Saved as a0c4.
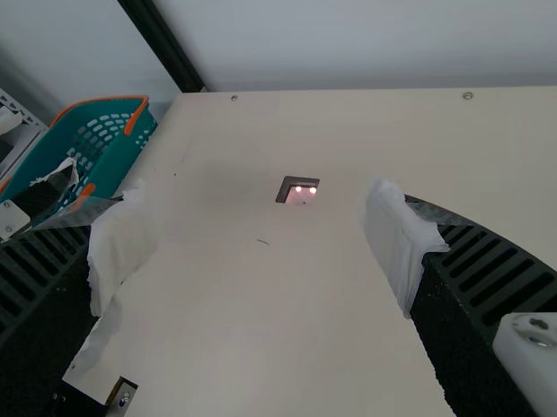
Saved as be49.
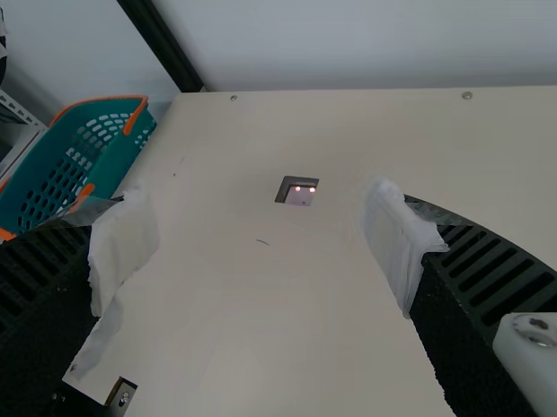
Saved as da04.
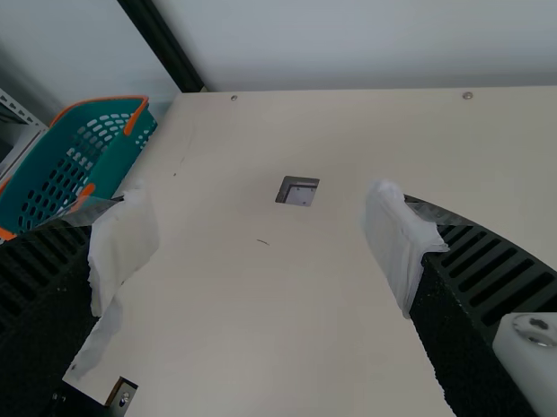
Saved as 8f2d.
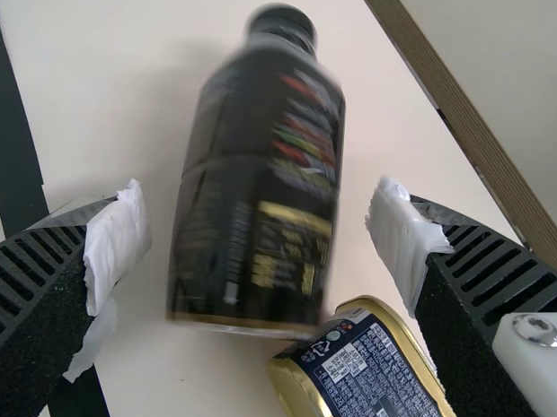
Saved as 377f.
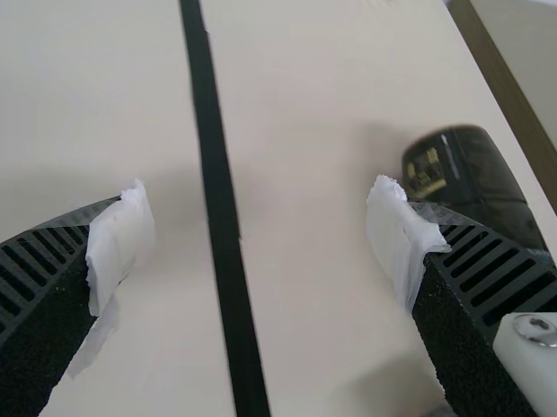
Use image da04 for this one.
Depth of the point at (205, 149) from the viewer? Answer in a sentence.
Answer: The depth at the point at (205, 149) is 68.4 cm.
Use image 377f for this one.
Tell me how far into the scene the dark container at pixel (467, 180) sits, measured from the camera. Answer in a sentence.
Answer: Measured from the camera, the dark container at pixel (467, 180) is 23.2 cm away.
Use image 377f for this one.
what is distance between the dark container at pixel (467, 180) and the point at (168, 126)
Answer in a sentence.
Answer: The dark container at pixel (467, 180) and the point at (168, 126) are 20.4 cm apart.
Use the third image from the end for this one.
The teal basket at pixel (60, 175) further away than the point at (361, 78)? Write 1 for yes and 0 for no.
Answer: 1
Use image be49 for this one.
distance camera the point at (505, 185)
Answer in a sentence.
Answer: The depth at the point at (505, 185) is 44.3 cm.
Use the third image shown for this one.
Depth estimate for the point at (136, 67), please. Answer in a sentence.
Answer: The camera sees the point at (136, 67) at a depth of 86.4 cm.
